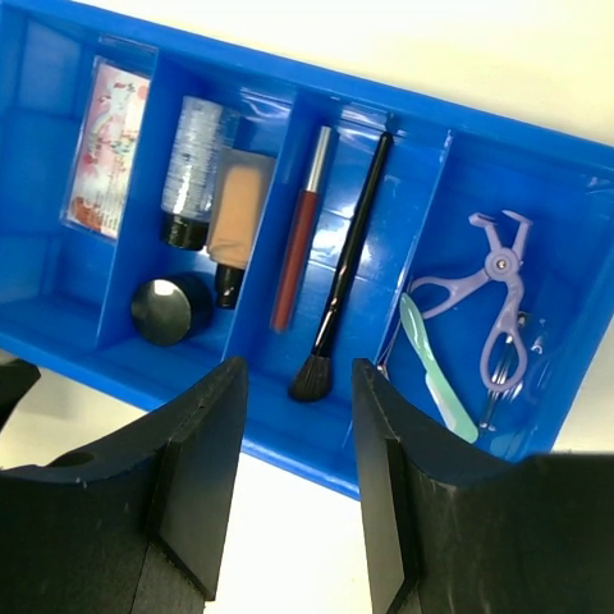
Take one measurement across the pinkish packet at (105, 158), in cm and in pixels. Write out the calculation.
True size ≈ 10.5 cm
Opposite edges: (91, 227), (123, 71)
Apparent size = √((123 − 91)² + (227 − 71)²) = 159 px
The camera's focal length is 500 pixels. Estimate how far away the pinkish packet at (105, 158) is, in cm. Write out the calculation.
Depth = focal length × true size ÷ apparent size = 500 × 10.5 ÷ 159 = 33.0 cm
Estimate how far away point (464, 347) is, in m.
0.31
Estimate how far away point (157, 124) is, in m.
0.29
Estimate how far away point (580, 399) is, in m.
0.31
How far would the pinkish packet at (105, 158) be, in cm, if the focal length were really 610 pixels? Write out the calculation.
Depth = focal length × true size ÷ apparent size = 610 × 10.5 ÷ 159 = 40.3 cm
